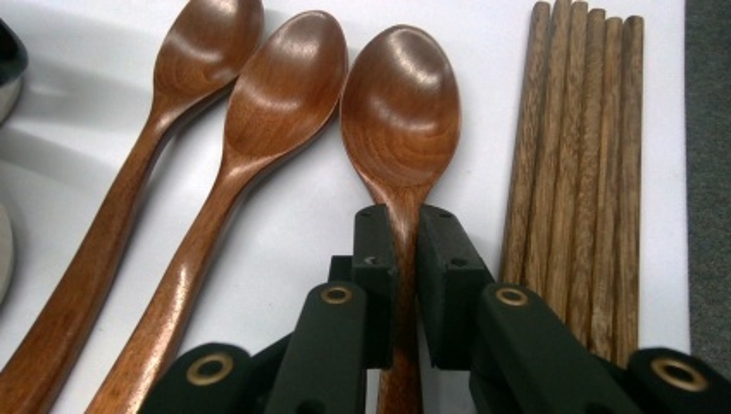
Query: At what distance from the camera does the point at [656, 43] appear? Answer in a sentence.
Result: The estimated depth of the point at [656, 43] from the camera is 15.7 centimetres.
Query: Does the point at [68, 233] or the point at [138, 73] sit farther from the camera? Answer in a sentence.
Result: Between the point at [68, 233] and the point at [138, 73], the object deeper in the scene is the point at [138, 73].
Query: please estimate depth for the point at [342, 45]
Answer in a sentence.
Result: The scene depth at the point at [342, 45] is 12.8 centimetres.
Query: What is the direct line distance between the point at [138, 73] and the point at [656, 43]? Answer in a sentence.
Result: Measured point to point, the point at [138, 73] and the point at [656, 43] are 22.4 centimetres apart.
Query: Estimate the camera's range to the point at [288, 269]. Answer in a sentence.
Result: The point at [288, 269] appears at a camera distance of 12.1 centimetres.
